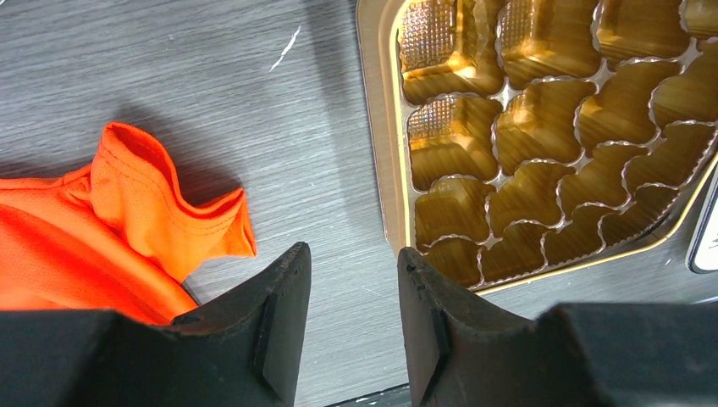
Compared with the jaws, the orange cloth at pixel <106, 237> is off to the left.
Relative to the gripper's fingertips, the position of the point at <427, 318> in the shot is lower.
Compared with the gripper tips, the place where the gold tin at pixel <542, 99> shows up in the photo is higher.
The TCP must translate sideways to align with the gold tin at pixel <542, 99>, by 10.0 centimetres to the right.
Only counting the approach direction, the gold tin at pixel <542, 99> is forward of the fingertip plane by 8.5 centimetres.
